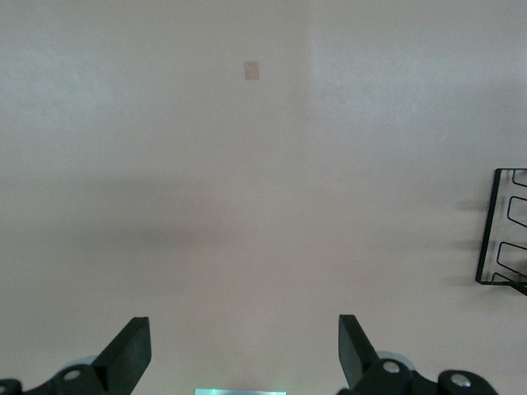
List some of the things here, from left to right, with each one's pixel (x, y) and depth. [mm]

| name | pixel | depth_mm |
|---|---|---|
| beige square sticker | [251, 68] | 533 |
| black metal wire rack | [503, 255] | 609 |

